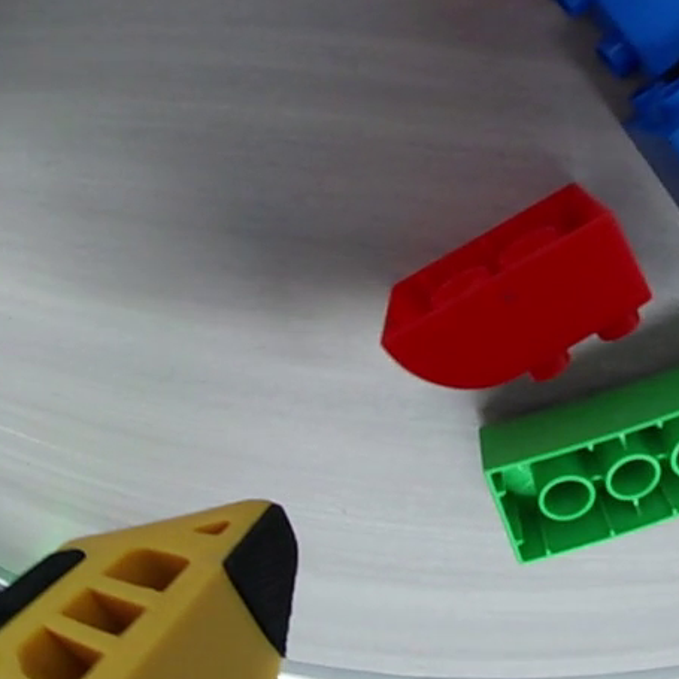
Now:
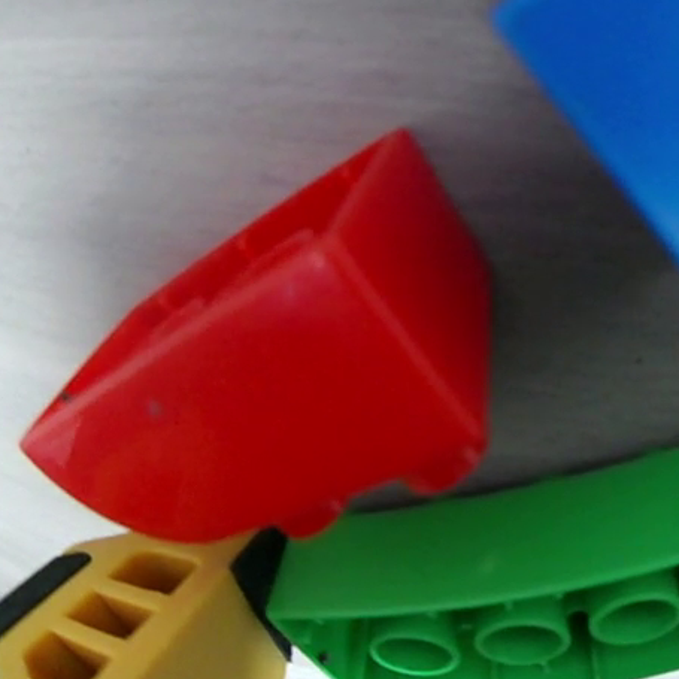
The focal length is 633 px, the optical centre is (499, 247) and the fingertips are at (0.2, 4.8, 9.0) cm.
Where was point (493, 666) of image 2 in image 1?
[609, 506]
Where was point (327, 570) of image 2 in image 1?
[524, 431]
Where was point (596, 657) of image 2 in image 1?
[671, 493]
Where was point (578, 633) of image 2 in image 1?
[664, 467]
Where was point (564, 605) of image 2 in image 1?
[658, 439]
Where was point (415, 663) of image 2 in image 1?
[565, 507]
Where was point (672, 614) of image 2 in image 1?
out of view
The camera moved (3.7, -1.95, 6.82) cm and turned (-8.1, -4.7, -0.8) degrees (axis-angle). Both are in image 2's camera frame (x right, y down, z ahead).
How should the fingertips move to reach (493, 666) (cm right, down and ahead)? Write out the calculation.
Same point in image 1: (609, 506)
Lens distortion: too large to triangulate
Depth by eye ≈ 7.9 cm
Right of the camera ≈ -0.1 cm
Down from the camera ≈ 6.3 cm
From the fingertips = (right, down, depth) - fingertips = (-0.1, 6.3, 7.9) - (0.2, 4.8, 9.0) = (-0.3, 1.5, -1.1) cm
Would the fingertips close on that exact spot? yes
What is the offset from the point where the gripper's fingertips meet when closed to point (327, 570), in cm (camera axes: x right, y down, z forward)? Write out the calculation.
Same point in image 1: (524, 431)
Lens distortion: too large to triangulate
Depth by eye ≈ 7.4 cm
Right of the camera ≈ -2.3 cm
Down from the camera ≈ 4.4 cm
From the fingertips = (right, down, depth) - fingertips = (-2.3, 4.4, 7.4) - (0.2, 4.8, 9.0) = (-2.5, -0.4, -1.6) cm
Would the fingertips close on that exact spot? maybe
